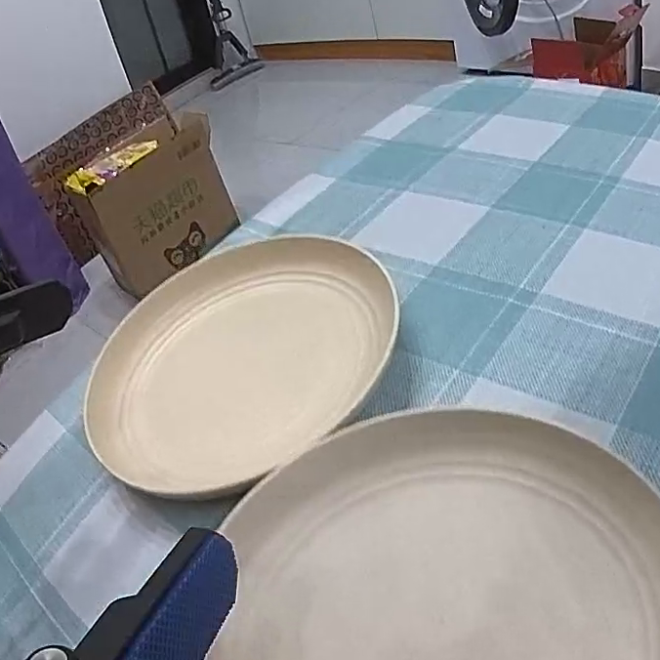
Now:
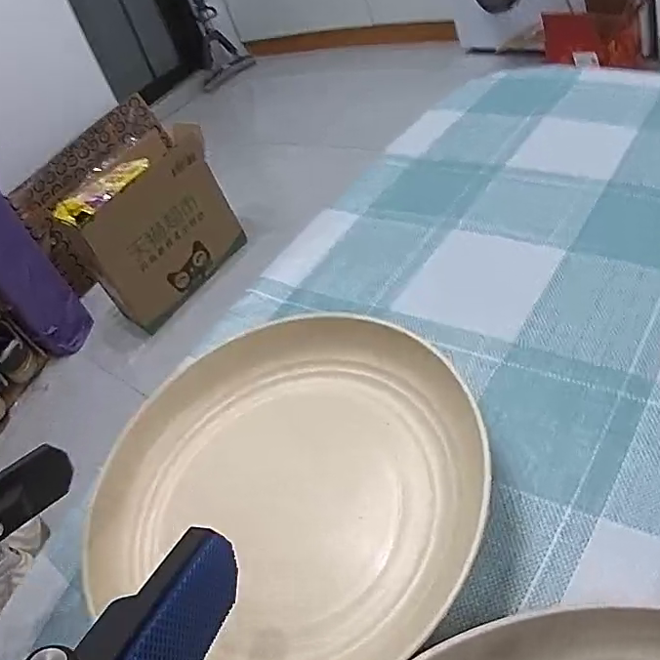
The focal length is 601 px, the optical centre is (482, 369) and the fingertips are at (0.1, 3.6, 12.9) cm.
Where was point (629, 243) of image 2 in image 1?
[540, 204]
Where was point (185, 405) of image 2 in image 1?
[173, 303]
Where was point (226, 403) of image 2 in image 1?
[207, 302]
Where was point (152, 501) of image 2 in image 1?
[142, 371]
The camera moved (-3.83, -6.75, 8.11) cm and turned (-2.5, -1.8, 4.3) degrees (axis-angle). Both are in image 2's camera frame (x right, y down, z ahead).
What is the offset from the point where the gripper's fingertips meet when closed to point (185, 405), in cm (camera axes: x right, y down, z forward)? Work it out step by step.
In image 1: (173, 303)
Lens distortion: too large to triangulate
Estimated depth ≈ 28.5 cm
Right of the camera ≈ -15.4 cm
Down from the camera ≈ 1.9 cm
From the fingertips = (right, down, depth) − fingertips = (-15.4, 1.9, 28.5) − (0.1, 3.6, 12.9) = (-15.5, -1.7, 15.6) cm
Between the fingers? no
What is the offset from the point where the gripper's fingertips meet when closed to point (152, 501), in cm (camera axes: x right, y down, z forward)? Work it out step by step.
In image 1: (142, 371)
Lens distortion: too large to triangulate
Estimated depth ≈ 26.2 cm
Right of the camera ≈ -16.5 cm
Down from the camera ≈ 6.6 cm
From the fingertips = (right, down, depth) − fingertips = (-16.5, 6.6, 26.2) − (0.1, 3.6, 12.9) = (-16.6, 3.0, 13.3) cm
Between the fingers? no
